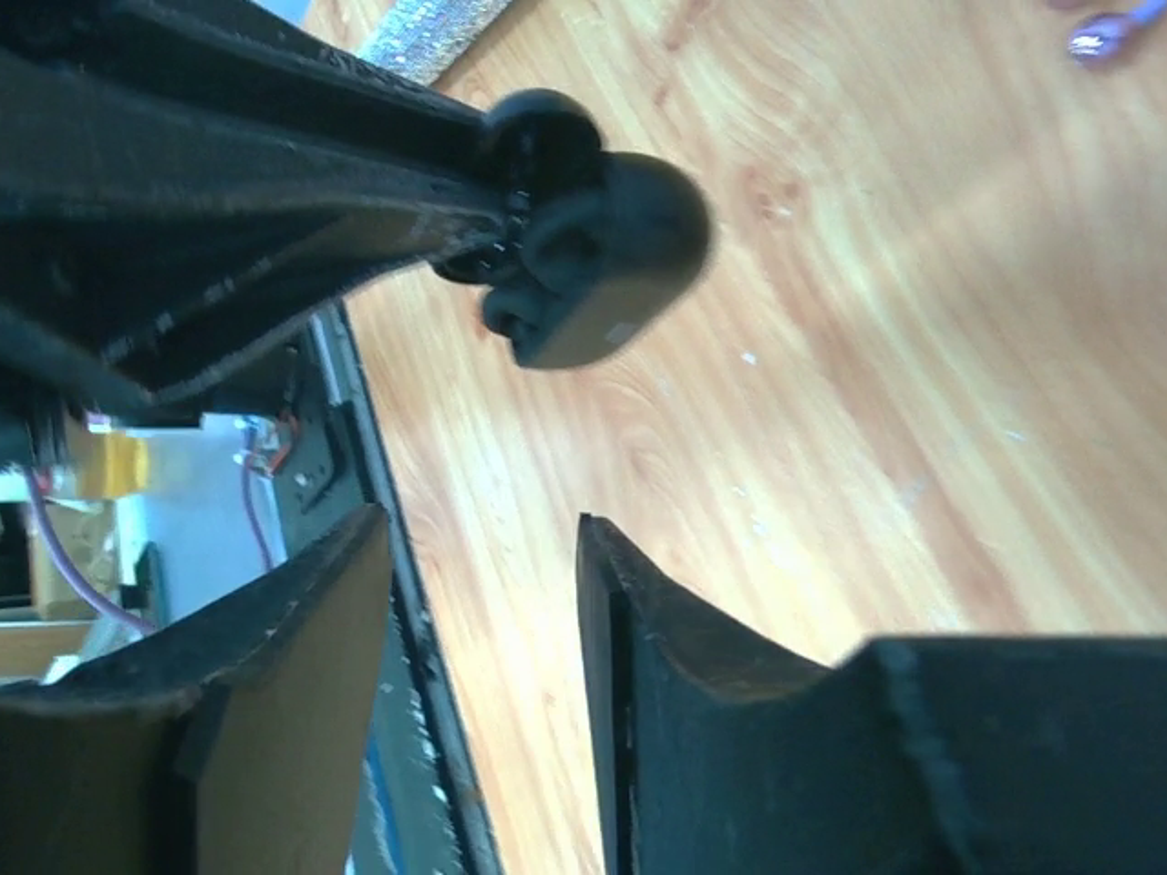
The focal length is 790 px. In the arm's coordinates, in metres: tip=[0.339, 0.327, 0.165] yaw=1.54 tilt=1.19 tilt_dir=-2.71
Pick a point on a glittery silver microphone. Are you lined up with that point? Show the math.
Glittery silver microphone: at (425, 35)
Going straight down, the gripper lands at: (853, 520)
Error right in the image ≈ -0.191 m
Error up in the image ≈ 0.243 m
Image right, in the arm's axes = (cos(yaw), sin(yaw)) = (cos(1.54), sin(1.54)) = (0.031, 1.000)
Image up, in the arm's axes = (-sin(yaw), cos(yaw)) = (-1.000, 0.031)
Move = error right × image right + error up × image up = -0.191 × (0.031, 1.000) + 0.243 × (-1.000, 0.031) = (-0.249, -0.183) m
Goal = tip + move = (0.339, 0.327) + (-0.249, -0.183) = (0.090, 0.144) m
Length of the move = √((-0.249)² + (-0.183)²) = 0.309 m
Lined up (within 0.02 m)? 0.309 ≥ 0.02, so no
